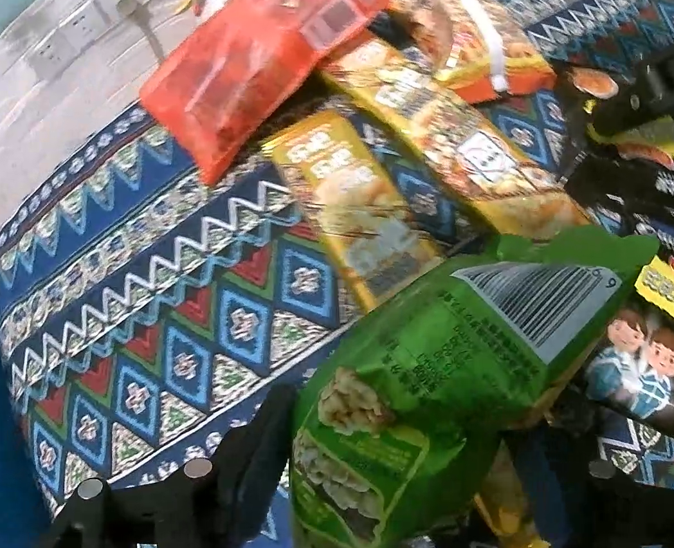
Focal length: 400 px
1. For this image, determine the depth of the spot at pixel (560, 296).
It's roughly 7.4cm from the lens.
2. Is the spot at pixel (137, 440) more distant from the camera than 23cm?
Nope.
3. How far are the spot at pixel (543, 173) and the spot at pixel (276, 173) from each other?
I get 13.6cm.
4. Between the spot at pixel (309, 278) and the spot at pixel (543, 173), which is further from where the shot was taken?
The spot at pixel (309, 278), by depth.
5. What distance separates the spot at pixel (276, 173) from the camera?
Close to 21.0cm.
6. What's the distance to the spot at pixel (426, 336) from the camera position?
Roughly 8.1cm from the viewpoint.
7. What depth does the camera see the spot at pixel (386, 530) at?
7.7cm from the camera.
